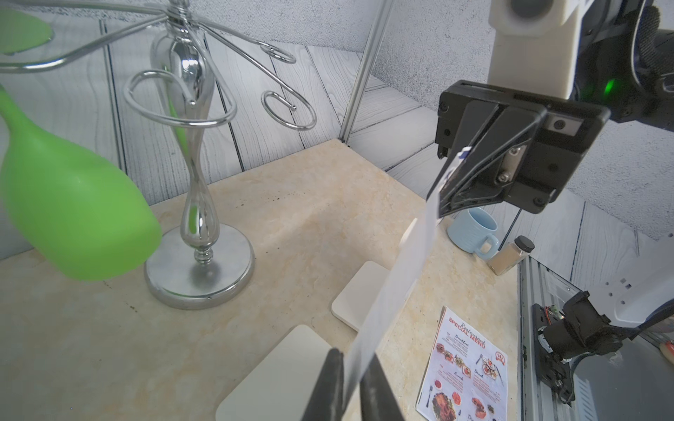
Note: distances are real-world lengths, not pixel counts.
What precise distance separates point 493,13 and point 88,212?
296mm

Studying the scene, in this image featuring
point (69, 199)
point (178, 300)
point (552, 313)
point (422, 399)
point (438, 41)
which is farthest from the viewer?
point (438, 41)

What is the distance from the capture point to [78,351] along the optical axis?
0.26 meters

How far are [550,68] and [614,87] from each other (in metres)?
0.10

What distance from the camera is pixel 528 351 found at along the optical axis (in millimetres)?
480

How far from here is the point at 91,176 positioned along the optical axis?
180 mm

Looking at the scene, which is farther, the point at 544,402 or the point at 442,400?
the point at 544,402

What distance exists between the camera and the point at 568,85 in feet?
0.48

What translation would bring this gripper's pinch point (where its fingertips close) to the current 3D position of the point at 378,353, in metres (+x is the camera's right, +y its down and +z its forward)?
(0.053, 0.142, 0.277)

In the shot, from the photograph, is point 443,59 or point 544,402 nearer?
point 544,402

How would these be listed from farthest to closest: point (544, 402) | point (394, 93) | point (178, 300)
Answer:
point (394, 93) → point (544, 402) → point (178, 300)

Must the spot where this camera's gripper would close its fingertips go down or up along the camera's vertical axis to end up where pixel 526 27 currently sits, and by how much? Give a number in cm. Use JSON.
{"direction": "up", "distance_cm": 14.5}

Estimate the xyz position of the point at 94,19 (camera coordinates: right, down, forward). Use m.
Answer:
(-0.284, -0.216, 0.268)

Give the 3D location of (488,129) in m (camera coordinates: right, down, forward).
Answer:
(0.092, -0.056, 0.150)

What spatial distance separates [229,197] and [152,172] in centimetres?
12.9

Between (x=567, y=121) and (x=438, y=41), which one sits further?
(x=438, y=41)

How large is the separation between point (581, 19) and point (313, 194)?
50.9 centimetres

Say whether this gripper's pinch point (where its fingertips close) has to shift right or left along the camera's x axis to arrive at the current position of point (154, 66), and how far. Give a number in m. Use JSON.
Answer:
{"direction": "left", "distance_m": 0.155}

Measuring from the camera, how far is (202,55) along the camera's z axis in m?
0.20

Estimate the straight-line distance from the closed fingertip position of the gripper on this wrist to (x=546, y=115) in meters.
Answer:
0.18

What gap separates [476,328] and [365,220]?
31.4 cm

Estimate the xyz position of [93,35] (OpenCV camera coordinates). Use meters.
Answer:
(-0.289, -0.202, 0.271)

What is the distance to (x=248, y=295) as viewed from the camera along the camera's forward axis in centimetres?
36.8

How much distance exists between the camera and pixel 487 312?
20.32 inches

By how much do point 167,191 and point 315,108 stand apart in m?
0.43

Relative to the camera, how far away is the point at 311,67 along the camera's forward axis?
58.0cm

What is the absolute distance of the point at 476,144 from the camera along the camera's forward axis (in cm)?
14.7
